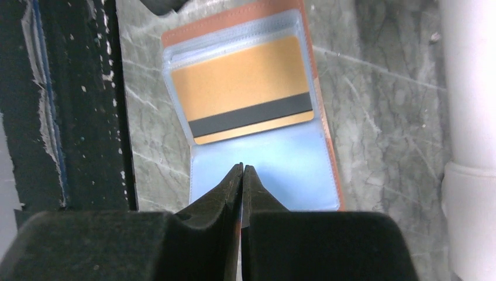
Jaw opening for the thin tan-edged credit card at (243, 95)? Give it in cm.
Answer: 5.4 centimetres
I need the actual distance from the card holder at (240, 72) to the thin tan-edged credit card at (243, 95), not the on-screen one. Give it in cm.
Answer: 1.4 centimetres
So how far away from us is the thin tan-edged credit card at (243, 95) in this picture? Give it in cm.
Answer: 16.8 centimetres
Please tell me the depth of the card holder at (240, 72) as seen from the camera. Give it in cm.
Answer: 16.3 centimetres
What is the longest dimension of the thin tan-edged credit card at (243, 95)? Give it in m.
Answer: 0.086 metres
